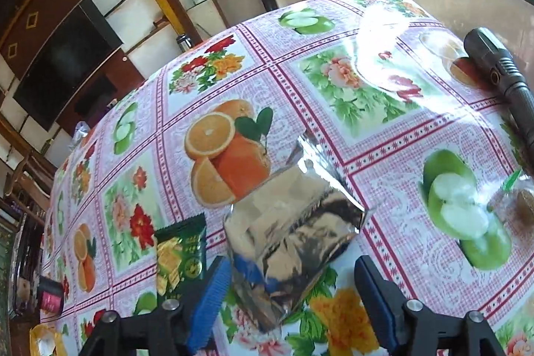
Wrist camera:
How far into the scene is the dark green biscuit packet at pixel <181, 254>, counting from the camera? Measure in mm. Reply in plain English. The dark green biscuit packet at pixel <181, 254> appears at a camera distance of 147mm.
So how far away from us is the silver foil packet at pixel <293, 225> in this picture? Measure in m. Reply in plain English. The distance from the camera to the silver foil packet at pixel <293, 225> is 0.116m.
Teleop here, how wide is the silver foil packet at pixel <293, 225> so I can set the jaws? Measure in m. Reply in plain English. The estimated width of the silver foil packet at pixel <293, 225> is 0.059m.
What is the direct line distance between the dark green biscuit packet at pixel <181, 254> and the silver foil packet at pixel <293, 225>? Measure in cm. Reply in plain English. Measured point to point, the dark green biscuit packet at pixel <181, 254> and the silver foil packet at pixel <293, 225> are 8.9cm apart.
